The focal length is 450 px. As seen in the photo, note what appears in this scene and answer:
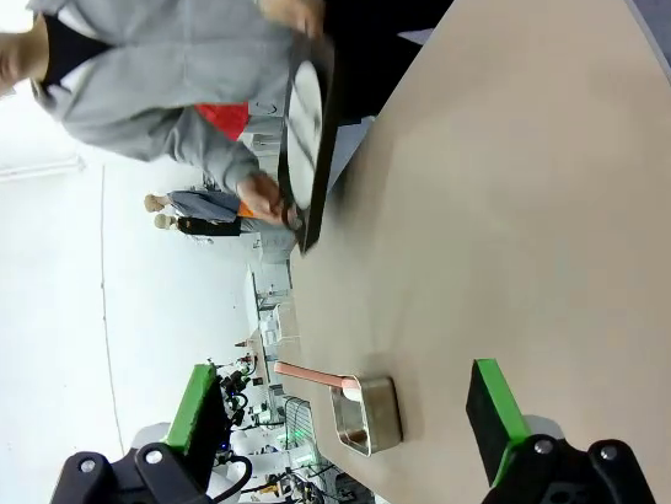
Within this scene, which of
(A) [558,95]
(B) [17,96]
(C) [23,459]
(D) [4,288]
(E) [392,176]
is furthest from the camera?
(D) [4,288]

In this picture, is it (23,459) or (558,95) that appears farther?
(23,459)

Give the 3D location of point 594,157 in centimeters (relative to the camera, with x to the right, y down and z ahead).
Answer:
(17.8, -6.6, 26.8)

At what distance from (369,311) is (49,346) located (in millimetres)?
5241

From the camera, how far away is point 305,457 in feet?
6.765

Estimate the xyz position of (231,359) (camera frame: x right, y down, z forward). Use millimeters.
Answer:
(-1277, 1310, 5261)

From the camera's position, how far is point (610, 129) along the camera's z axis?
0.251m

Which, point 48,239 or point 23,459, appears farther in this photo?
point 48,239

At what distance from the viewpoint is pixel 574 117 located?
0.280 meters

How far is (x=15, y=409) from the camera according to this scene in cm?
413.0

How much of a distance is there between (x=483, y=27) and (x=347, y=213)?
0.462m

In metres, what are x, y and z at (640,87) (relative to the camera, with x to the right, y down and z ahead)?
(0.190, -0.104, 0.220)

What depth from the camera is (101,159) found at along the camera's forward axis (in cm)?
537.3

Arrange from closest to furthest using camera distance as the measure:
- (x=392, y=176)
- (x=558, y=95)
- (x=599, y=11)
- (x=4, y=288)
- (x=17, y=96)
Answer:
(x=599, y=11) → (x=558, y=95) → (x=392, y=176) → (x=17, y=96) → (x=4, y=288)

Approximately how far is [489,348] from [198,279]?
5337 mm

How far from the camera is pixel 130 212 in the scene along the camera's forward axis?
17.481 feet

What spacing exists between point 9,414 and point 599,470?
5.966 metres

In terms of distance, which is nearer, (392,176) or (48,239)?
(392,176)

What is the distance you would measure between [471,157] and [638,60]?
209 mm

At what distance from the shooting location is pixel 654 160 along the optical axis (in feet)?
0.719

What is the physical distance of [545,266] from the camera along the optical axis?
1.077ft

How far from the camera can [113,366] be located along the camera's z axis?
4.715 metres

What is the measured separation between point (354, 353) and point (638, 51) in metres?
0.691
